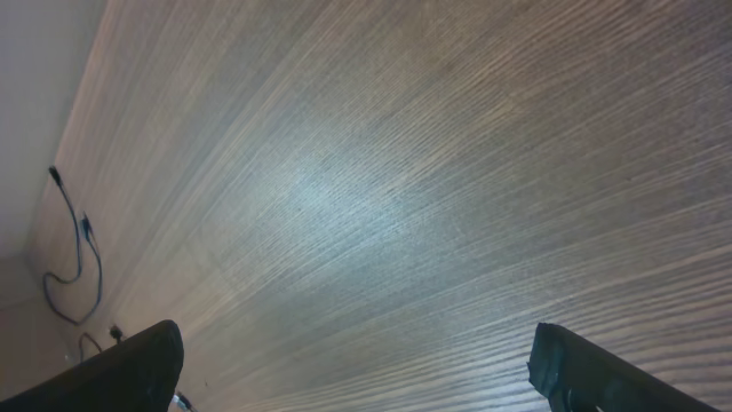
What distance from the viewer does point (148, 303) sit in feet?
1.845

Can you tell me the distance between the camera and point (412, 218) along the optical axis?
28.9 centimetres

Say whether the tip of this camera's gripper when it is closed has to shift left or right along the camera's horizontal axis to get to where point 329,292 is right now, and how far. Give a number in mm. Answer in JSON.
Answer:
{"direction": "left", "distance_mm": 31}

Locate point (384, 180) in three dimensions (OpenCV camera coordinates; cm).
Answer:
(1.8, -1.9, 29.4)

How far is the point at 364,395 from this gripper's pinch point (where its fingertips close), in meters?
0.310

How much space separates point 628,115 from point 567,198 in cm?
5.6

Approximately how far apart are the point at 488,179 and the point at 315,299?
0.684ft

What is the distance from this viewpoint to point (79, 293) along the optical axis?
705 mm

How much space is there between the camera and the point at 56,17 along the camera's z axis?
0.431m

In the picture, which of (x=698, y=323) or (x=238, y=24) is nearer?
(x=698, y=323)

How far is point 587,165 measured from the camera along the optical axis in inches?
8.64

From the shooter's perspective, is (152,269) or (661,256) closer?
(661,256)

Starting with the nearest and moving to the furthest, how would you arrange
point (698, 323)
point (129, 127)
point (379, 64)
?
point (698, 323) → point (379, 64) → point (129, 127)

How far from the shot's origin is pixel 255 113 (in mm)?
350

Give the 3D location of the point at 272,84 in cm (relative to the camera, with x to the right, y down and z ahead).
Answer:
(-8.0, -10.8, 33.0)

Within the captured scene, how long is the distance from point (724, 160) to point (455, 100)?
0.145 m

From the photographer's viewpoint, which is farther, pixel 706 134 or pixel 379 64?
pixel 379 64

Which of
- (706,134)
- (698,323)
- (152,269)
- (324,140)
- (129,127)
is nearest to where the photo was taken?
(706,134)

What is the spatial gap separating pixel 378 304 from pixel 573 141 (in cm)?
20.1

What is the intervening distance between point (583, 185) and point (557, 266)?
0.055m

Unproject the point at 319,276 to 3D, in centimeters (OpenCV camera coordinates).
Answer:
(-4.1, 6.9, 35.7)

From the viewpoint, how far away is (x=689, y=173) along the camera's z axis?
0.642 feet

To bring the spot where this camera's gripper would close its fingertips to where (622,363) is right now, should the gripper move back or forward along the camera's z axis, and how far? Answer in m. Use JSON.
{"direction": "back", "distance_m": 0.024}

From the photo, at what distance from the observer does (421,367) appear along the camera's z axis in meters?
0.320

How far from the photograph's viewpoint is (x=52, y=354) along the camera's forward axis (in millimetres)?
803

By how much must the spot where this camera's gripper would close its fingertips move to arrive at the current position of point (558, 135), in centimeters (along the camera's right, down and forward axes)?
(11.9, -7.7, 12.9)

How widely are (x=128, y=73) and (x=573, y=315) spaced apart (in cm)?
52.1
